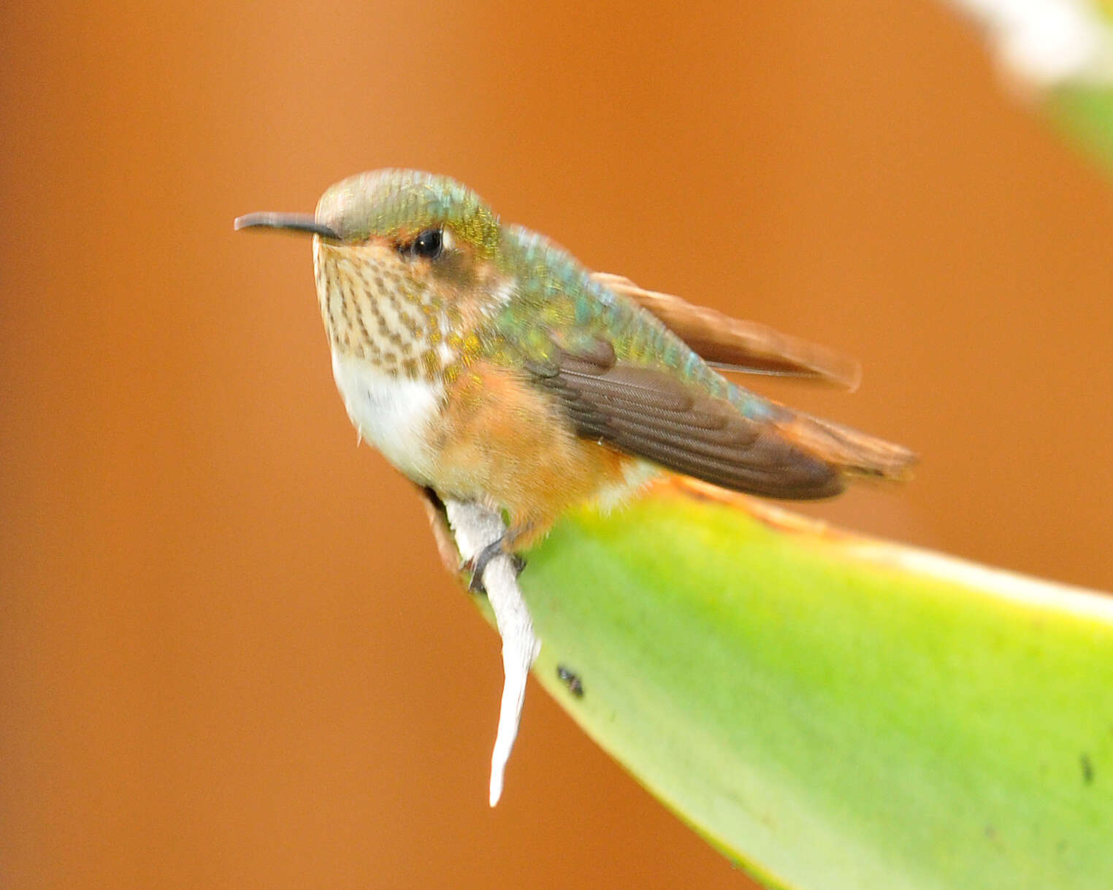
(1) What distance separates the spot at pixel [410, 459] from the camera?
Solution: The spot at pixel [410, 459] sits about 16.9 cm away.
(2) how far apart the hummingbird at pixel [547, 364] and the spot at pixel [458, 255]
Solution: It comes to 1.5 cm.
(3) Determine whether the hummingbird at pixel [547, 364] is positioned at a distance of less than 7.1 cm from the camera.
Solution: no
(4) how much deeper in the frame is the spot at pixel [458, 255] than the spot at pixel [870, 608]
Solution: Estimated 4.8 cm.
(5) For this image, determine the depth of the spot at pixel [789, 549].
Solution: I'd say 12.5 cm.
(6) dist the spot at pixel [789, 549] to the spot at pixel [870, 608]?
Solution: I get 0.8 cm.
